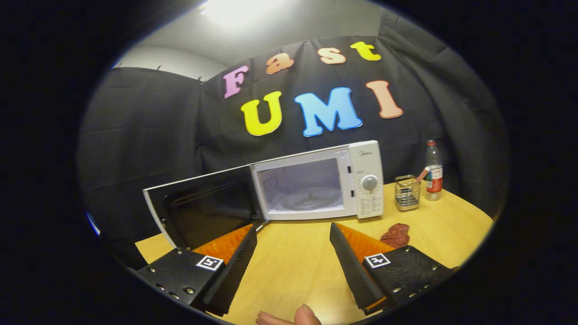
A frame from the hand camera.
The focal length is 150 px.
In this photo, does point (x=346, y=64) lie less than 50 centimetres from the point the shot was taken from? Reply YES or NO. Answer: NO
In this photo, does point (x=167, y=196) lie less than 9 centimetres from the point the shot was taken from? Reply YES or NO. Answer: NO
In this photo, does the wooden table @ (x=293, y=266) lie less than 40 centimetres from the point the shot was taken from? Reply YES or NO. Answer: YES
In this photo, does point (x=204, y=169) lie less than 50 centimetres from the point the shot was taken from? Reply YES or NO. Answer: NO
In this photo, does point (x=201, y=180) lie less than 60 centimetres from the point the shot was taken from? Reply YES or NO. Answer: YES
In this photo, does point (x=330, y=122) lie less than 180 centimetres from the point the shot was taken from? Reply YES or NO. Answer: YES
